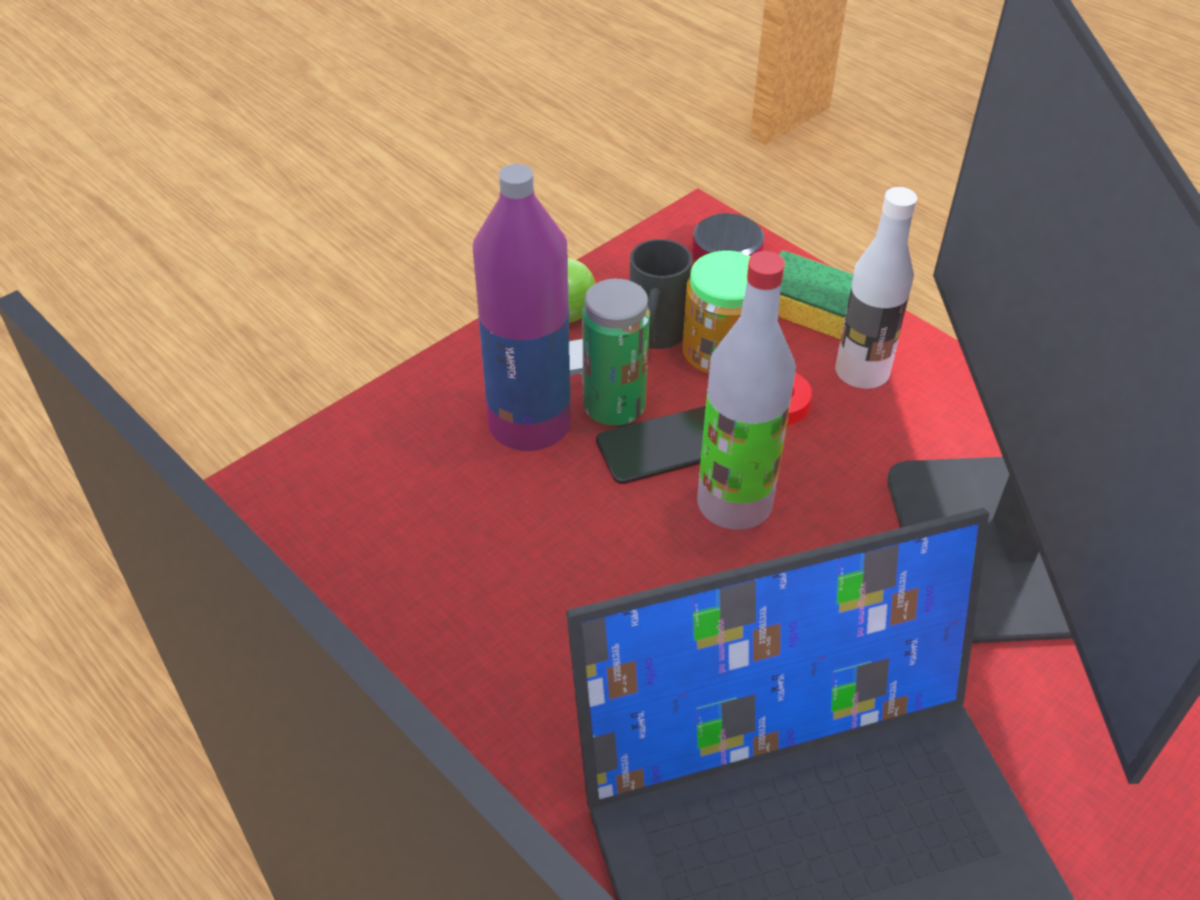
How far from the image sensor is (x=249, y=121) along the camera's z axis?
329.7 cm

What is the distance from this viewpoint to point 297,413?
2549 mm

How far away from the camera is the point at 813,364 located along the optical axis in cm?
136.0

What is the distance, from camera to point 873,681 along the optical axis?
1.003m

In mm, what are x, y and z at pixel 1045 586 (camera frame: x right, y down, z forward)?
(416, 128, 1141)

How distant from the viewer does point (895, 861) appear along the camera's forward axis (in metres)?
0.957

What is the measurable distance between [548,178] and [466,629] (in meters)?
2.182

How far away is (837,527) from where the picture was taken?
3.942ft

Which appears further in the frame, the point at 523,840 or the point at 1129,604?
the point at 1129,604

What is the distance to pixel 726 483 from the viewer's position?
45.44 inches

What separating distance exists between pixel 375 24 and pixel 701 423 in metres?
2.790

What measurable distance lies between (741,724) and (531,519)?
32.5 centimetres

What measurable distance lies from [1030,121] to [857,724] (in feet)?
1.750

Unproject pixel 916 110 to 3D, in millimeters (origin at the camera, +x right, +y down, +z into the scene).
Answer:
(868, -931, 3349)

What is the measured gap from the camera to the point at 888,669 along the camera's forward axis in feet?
3.284

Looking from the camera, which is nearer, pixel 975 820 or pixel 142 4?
pixel 975 820

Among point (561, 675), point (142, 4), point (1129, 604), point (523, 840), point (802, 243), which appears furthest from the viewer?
point (142, 4)

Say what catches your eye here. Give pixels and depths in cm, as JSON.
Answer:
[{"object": "sponge", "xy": [814, 294], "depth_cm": 138.2}, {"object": "jar", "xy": [615, 351], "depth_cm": 120.9}]
